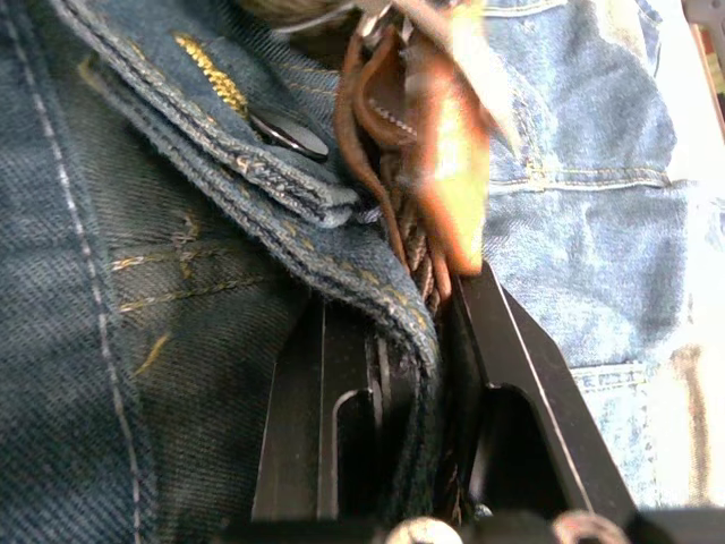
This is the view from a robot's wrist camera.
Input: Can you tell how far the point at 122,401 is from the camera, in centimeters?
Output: 7.1
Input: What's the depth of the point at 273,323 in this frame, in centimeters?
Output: 8.7
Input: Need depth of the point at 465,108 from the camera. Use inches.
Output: 2.7
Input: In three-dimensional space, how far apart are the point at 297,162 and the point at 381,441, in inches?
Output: 1.8
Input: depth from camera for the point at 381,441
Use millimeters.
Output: 66
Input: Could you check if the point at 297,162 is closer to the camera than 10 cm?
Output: Yes.
